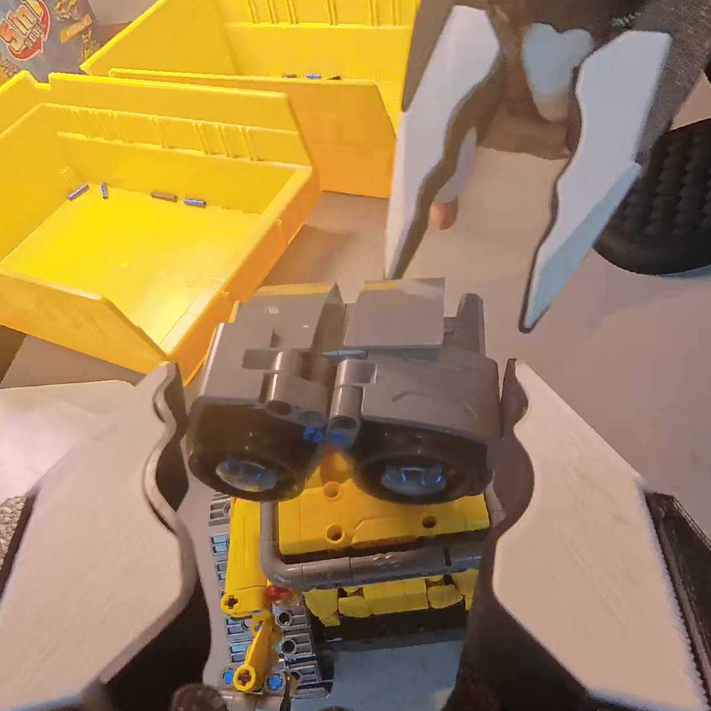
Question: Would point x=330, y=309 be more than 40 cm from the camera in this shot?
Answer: No.

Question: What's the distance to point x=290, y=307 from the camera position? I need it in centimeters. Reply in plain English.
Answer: The camera sees point x=290, y=307 at a depth of 14.1 cm.

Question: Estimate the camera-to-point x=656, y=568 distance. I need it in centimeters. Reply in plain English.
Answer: Relative to the camera, point x=656, y=568 sits at a depth of 7.4 cm.

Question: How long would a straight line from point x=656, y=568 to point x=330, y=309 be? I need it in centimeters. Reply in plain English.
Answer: The direct distance between point x=656, y=568 and point x=330, y=309 works out to 9.6 cm.

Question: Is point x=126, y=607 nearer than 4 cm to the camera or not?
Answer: No.

